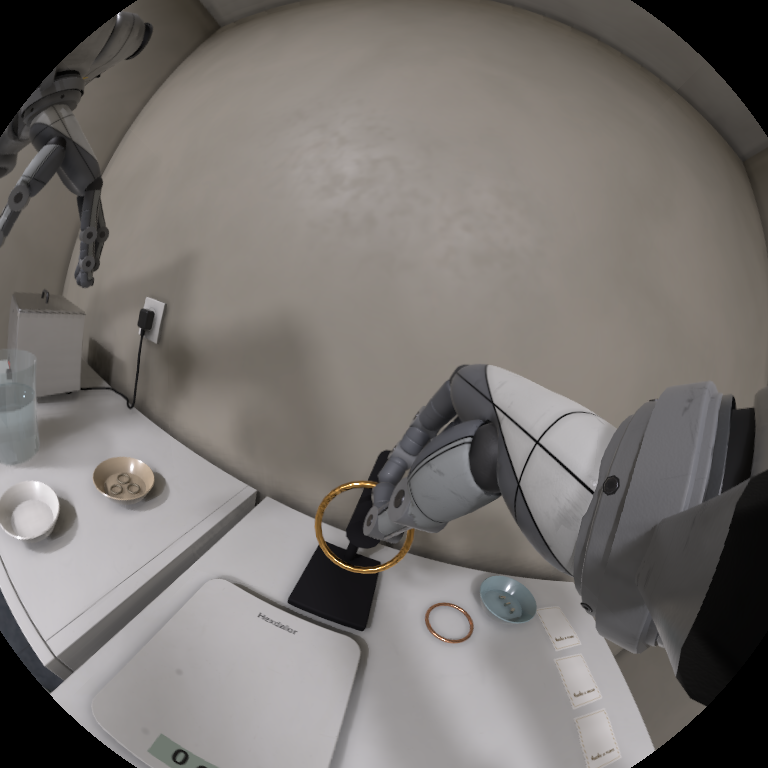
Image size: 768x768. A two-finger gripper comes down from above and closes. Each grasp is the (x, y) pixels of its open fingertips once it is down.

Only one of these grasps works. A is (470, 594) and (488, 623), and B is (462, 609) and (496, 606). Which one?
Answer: B

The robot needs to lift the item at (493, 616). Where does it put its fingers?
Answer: [[466, 602], [507, 635]]

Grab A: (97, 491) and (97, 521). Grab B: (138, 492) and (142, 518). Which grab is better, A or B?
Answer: B

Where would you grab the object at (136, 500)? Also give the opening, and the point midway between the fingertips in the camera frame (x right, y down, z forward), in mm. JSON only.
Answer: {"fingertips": [[105, 506], [153, 503]], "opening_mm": 73, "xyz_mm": [-330, 157, 222]}

